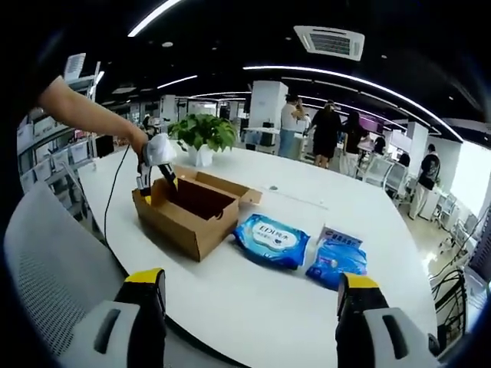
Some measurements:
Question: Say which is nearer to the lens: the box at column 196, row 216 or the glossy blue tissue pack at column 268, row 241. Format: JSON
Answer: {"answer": "glossy blue tissue pack"}

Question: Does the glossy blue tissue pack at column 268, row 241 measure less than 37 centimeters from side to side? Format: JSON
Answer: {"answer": true}

